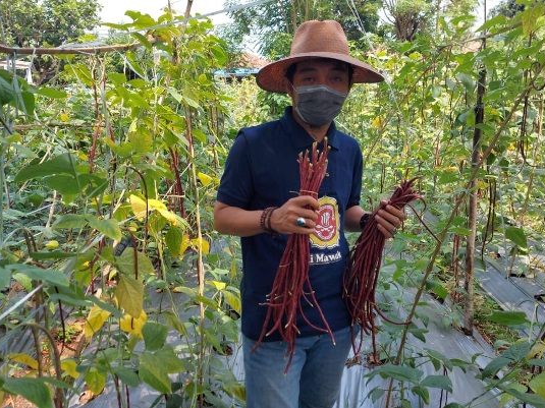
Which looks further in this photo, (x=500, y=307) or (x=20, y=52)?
(x=500, y=307)

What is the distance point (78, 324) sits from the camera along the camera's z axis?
2905 mm

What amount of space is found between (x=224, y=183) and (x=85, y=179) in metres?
0.52

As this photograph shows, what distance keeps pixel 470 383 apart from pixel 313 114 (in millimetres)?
1638

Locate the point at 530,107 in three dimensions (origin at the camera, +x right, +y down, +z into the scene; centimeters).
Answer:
(139, -52, 259)

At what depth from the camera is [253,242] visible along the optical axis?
140 cm

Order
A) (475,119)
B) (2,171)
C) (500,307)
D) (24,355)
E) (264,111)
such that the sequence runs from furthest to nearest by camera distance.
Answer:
(264,111) → (500,307) → (475,119) → (24,355) → (2,171)

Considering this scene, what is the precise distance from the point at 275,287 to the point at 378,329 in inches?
17.1

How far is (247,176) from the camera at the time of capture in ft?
4.44

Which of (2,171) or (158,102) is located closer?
(2,171)

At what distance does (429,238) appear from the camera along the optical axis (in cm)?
311

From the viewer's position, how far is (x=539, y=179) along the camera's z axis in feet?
9.46

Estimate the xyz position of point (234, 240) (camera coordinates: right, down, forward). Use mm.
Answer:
(-215, 210, 2751)

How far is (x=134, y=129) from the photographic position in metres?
1.41

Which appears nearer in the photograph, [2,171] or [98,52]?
[2,171]

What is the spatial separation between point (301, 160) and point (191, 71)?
1.13 meters

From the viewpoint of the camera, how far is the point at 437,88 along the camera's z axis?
95.8 inches

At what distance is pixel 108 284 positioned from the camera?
119 inches

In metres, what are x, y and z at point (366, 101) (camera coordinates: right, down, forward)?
(0.89, -0.98, 4.57)

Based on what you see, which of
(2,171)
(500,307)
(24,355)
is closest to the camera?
(2,171)

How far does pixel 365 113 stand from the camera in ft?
13.9

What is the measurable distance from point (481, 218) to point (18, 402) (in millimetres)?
3067

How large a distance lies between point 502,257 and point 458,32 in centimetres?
258
